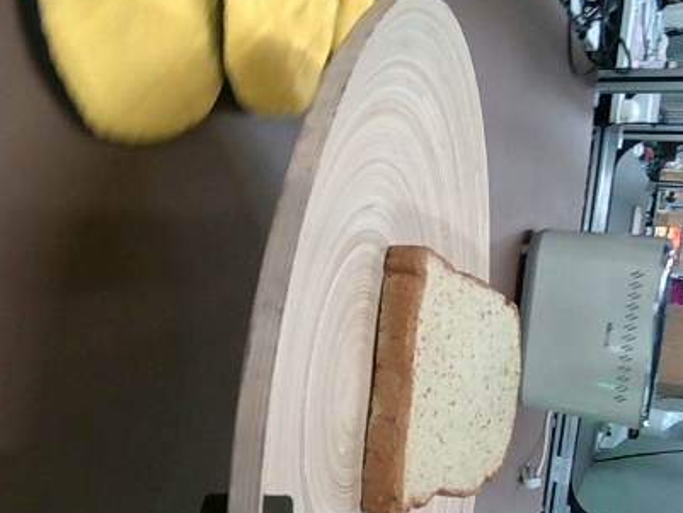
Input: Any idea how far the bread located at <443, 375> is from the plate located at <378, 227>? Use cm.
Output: 7.5 centimetres
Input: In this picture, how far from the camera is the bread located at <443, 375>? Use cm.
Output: 29.2 centimetres
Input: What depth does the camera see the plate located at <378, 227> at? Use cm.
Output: 26.5 centimetres
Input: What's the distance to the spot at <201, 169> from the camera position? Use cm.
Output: 28.0 centimetres
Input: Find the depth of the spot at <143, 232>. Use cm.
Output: 25.1 centimetres
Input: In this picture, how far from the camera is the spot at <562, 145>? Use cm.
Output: 110.9 centimetres
